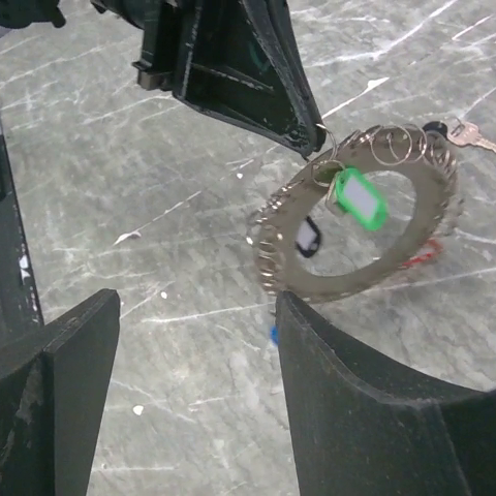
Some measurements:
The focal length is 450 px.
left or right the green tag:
right
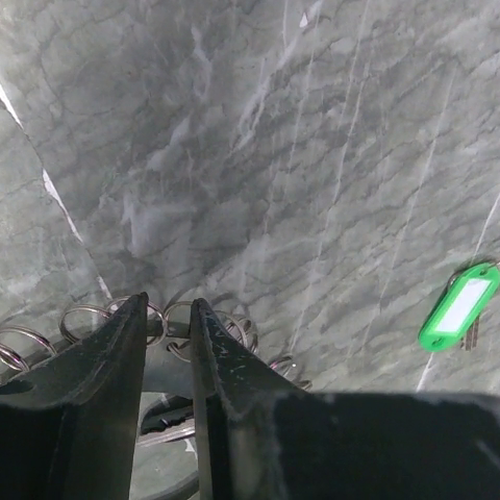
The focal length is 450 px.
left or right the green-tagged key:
right
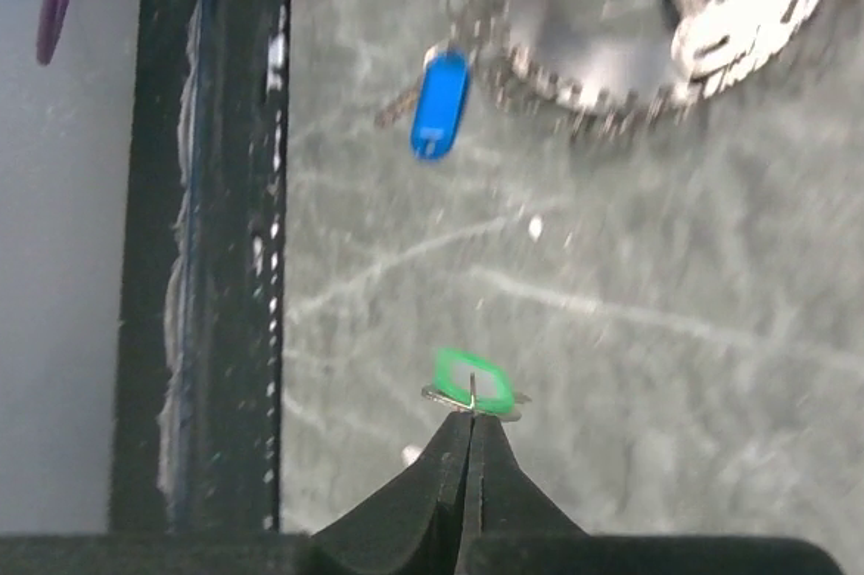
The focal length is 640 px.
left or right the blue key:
left
